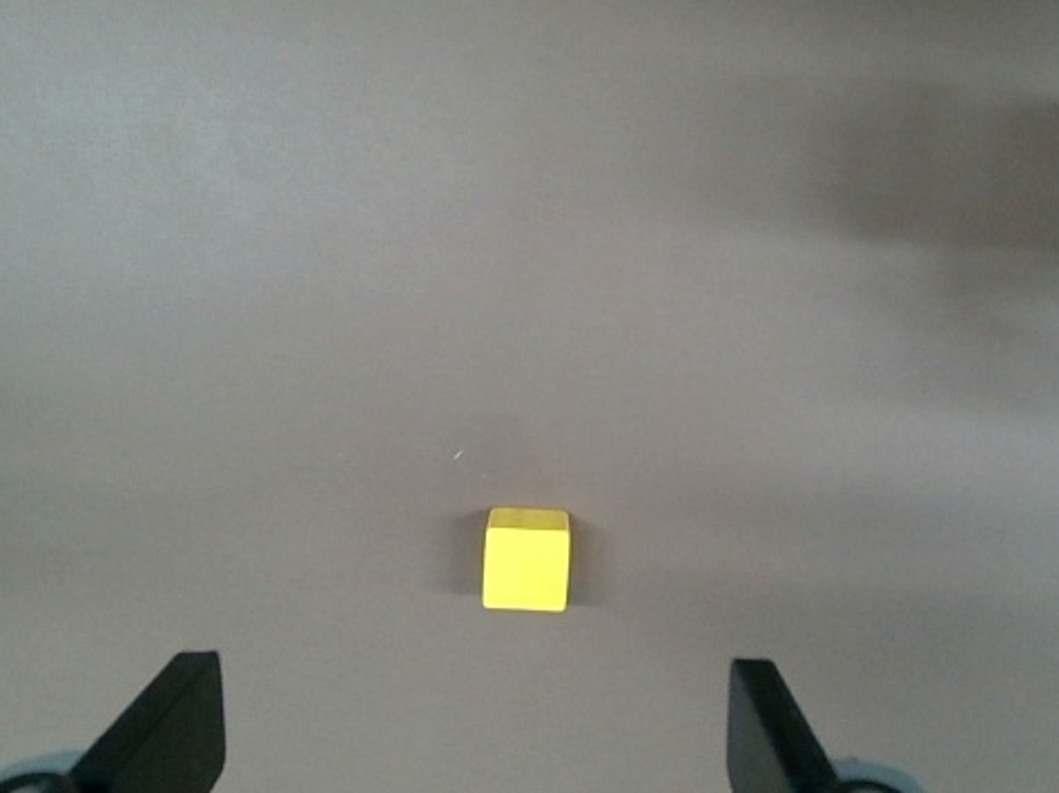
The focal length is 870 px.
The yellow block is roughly 0.050 m across.
